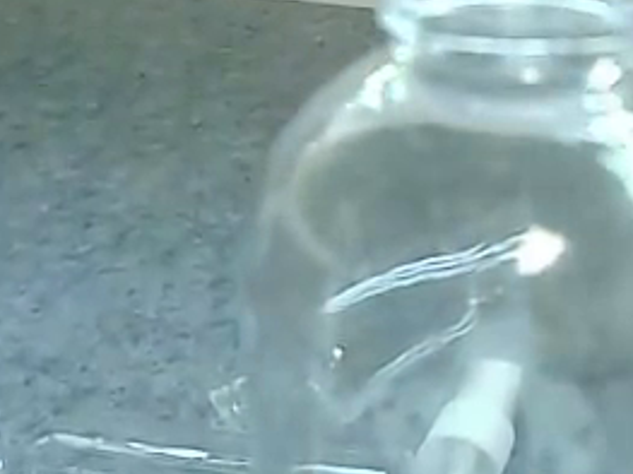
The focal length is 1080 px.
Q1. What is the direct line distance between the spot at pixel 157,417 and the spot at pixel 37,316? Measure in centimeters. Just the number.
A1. 7.2

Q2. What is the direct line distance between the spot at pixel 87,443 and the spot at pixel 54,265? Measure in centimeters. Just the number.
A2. 9.4

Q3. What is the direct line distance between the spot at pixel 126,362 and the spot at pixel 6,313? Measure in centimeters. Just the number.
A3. 5.4

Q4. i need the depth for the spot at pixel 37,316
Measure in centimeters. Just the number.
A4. 36.2

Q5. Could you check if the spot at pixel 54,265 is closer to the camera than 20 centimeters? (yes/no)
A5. no

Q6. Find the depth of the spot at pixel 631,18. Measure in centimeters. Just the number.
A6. 44.6

